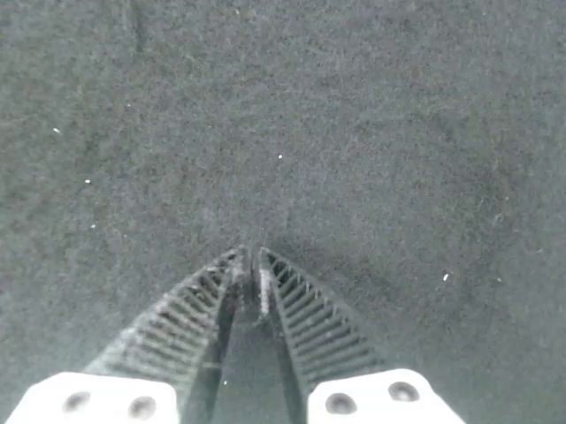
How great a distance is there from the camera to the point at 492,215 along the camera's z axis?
16.3cm

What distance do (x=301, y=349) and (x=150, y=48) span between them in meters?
0.120

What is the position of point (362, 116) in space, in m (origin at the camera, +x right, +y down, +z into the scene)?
(0.028, -0.038, 0.157)

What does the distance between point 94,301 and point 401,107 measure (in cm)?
13.8

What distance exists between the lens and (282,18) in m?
0.153

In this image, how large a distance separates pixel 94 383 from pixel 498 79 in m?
0.173

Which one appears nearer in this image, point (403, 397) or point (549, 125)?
point (403, 397)

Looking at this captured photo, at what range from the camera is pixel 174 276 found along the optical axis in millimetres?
150

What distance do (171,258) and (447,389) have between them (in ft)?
0.393

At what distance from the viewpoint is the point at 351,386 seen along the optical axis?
0.082 meters

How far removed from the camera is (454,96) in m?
0.161

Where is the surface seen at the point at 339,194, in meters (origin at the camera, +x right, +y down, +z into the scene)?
(0.018, -0.007, 0.155)

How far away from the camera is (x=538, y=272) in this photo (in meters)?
0.165

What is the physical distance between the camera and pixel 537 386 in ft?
0.537

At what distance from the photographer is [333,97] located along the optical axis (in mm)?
155

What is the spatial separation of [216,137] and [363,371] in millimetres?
99

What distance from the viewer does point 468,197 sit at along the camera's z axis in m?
0.162

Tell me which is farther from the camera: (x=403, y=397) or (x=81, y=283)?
(x=81, y=283)

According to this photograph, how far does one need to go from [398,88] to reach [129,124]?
10.4cm

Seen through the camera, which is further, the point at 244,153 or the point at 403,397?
the point at 244,153

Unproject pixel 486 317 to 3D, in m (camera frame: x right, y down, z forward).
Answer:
(0.078, 0.042, 0.161)
